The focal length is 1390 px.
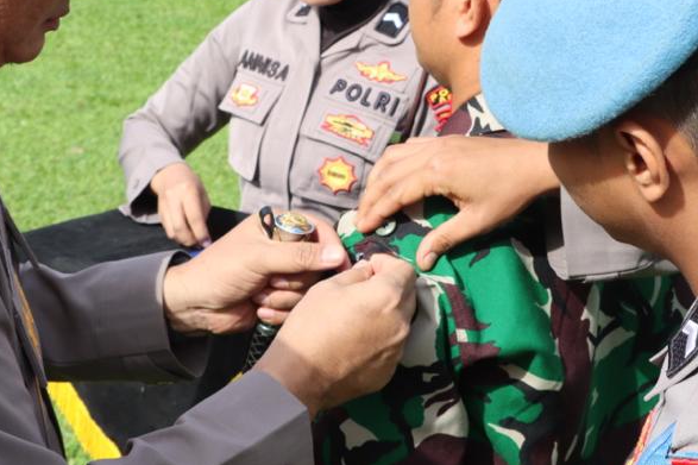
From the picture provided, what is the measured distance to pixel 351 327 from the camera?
5.34 feet

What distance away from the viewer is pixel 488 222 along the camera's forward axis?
168cm

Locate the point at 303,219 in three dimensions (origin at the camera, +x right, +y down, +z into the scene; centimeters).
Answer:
(-6, -2, 194)

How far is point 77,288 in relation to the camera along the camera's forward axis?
2169 millimetres

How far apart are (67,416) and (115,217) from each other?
2.25 ft

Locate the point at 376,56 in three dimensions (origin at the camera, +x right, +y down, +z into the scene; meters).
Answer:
(0.06, -0.37, 2.95)

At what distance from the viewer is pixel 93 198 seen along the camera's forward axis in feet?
18.1

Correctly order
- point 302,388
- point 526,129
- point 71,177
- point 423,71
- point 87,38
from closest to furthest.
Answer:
point 526,129 → point 302,388 → point 423,71 → point 71,177 → point 87,38

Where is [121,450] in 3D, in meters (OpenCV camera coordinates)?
(-0.45, 0.43, 2.83)

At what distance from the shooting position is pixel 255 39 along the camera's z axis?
10.1 feet

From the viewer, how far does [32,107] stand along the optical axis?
6.63 metres

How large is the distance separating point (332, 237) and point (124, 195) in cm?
370

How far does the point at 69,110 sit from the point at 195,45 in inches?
48.0

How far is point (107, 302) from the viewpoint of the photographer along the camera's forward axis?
2.16 m

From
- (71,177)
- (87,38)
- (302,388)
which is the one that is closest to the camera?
(302,388)

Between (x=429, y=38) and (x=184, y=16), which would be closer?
(x=429, y=38)

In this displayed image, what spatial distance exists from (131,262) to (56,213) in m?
3.24

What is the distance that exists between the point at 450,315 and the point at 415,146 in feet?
0.76

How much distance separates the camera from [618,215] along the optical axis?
1.40 m

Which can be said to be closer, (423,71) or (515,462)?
(515,462)

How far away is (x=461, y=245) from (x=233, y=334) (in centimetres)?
53

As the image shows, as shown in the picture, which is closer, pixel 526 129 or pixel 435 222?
pixel 526 129

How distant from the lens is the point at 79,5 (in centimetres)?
858
